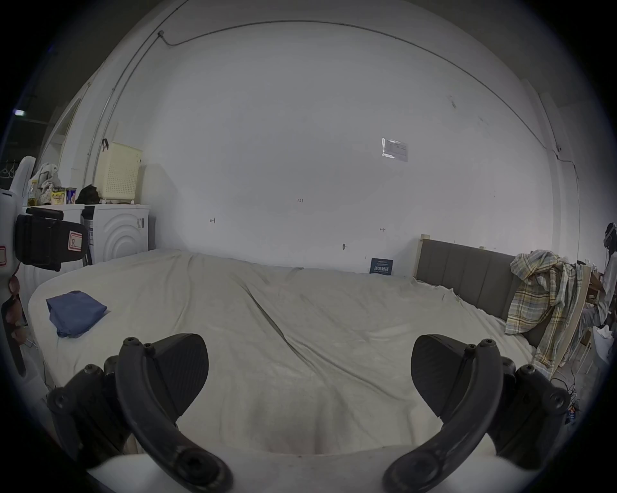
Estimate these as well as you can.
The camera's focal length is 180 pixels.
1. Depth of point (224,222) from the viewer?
124.5 centimetres
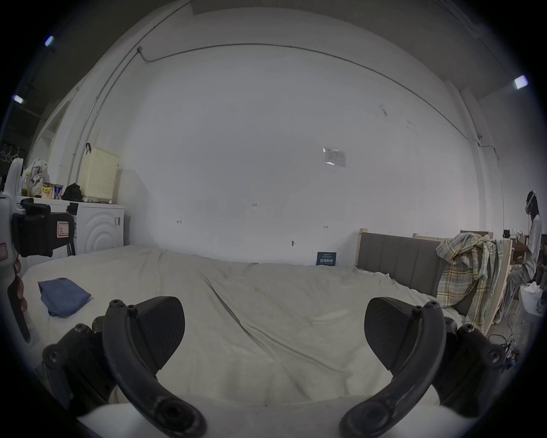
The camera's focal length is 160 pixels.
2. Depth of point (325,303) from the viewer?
60.8 centimetres
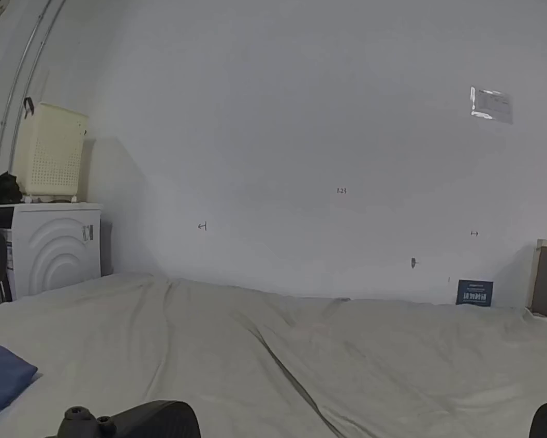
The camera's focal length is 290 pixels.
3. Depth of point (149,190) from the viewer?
151.8 centimetres
